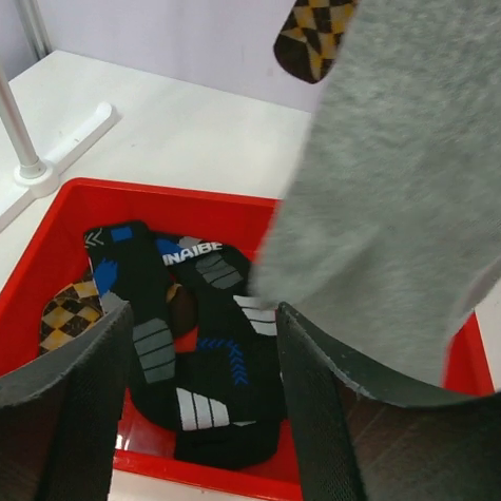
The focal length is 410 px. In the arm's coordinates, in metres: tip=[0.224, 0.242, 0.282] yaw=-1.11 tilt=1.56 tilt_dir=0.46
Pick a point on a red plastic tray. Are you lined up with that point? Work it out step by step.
Red plastic tray: pixel (234, 220)
Going straight down, the gripper lands at: (214, 469)
Error right in the picture ≈ 0.028 m
Error up in the picture ≈ 0.254 m
Picture right, in the arm's axes = (cos(yaw), sin(yaw)) = (cos(-1.11), sin(-1.11)) = (0.445, -0.896)
Picture up, in the arm's axes = (-sin(yaw), cos(yaw)) = (0.896, 0.445)
Move = error right · picture right + error up · picture up = 0.028 · (0.445, -0.896) + 0.254 · (0.896, 0.445) = (0.240, 0.088) m
Goal = tip + move = (0.224, 0.242) + (0.240, 0.088) = (0.464, 0.330) m
Distance to move = √(0.240² + 0.088²) = 0.256 m
Lined up (within 0.02 m)? 0.256 ≥ 0.02, so no
